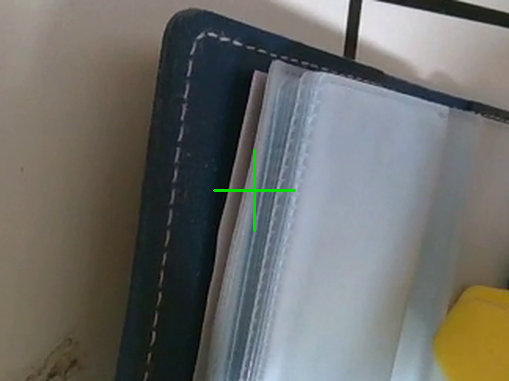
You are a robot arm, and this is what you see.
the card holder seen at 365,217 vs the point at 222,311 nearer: point at 222,311
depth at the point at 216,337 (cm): 10.7
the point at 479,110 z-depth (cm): 15.6
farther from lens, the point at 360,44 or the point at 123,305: point at 360,44
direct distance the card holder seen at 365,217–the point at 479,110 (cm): 5.0
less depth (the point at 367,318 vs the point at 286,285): point at 286,285
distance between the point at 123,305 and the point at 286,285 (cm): 3.0
